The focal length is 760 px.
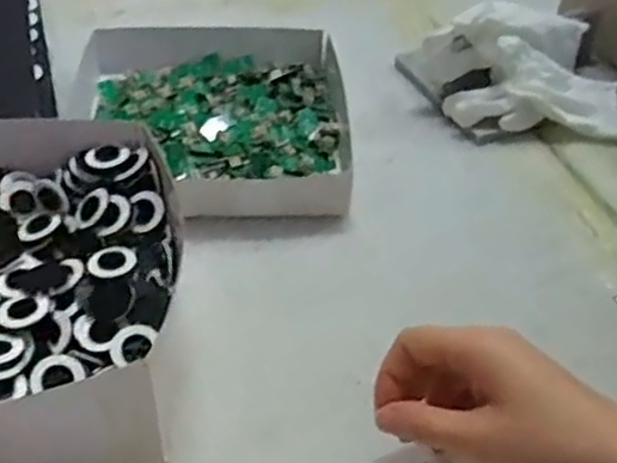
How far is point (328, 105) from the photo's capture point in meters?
0.641

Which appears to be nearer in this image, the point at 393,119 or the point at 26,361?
the point at 26,361

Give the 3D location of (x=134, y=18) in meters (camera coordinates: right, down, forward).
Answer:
(-0.173, -0.213, 0.768)

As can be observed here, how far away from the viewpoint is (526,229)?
1.882ft

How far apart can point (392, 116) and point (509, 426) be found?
0.374 meters

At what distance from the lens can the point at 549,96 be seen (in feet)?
2.122

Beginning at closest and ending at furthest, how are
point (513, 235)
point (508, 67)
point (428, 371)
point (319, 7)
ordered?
1. point (428, 371)
2. point (513, 235)
3. point (508, 67)
4. point (319, 7)

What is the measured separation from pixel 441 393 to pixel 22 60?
1.510 feet

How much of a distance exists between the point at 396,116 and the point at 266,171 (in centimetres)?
15.0

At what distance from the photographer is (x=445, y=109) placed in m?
0.655

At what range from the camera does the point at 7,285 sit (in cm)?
44.2

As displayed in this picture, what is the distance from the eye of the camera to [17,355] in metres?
0.408

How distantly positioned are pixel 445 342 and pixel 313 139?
11.24 inches

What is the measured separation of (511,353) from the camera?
0.355 meters

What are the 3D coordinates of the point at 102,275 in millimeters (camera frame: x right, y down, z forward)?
(-118, 26, 443)

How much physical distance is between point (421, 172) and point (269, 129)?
0.420 ft

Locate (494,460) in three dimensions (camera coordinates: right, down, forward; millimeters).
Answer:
(88, 108, 352)

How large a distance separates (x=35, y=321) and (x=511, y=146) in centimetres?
40.4

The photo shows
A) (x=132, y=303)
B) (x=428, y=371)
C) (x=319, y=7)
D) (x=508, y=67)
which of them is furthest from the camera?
(x=319, y=7)

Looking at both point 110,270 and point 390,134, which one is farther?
point 390,134

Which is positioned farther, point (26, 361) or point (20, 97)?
point (20, 97)

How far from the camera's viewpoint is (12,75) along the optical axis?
63.2 cm

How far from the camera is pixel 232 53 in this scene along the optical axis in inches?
27.63
